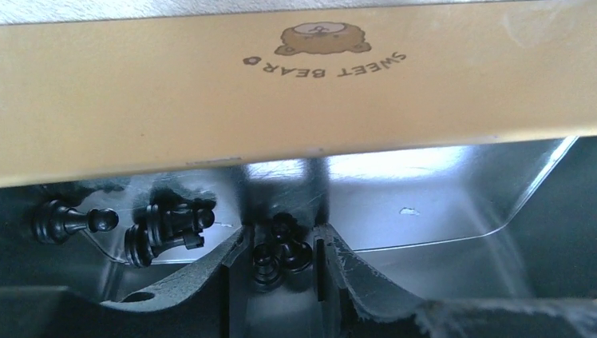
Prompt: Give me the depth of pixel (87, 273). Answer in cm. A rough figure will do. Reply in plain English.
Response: Seen from the camera, pixel (87, 273) lies at a depth of 14 centimeters.

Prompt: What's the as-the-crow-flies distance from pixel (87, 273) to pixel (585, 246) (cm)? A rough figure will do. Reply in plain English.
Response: The 3D distance between pixel (87, 273) and pixel (585, 246) comes to 19 centimeters.

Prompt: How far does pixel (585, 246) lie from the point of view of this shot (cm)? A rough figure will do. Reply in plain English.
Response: Seen from the camera, pixel (585, 246) lies at a depth of 12 centimeters.

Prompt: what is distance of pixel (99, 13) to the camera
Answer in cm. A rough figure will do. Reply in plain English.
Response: The photo places pixel (99, 13) at a depth of 8 centimeters.

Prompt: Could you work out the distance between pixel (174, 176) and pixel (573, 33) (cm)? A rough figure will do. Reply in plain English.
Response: Pixel (174, 176) and pixel (573, 33) sit about 12 centimeters from each other.

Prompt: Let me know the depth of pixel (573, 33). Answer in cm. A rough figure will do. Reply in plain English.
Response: Pixel (573, 33) is at a depth of 7 centimeters.

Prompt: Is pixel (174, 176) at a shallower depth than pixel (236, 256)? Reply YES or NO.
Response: NO

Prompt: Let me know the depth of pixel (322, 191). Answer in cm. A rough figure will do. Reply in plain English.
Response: Pixel (322, 191) appears at a camera distance of 13 centimeters.

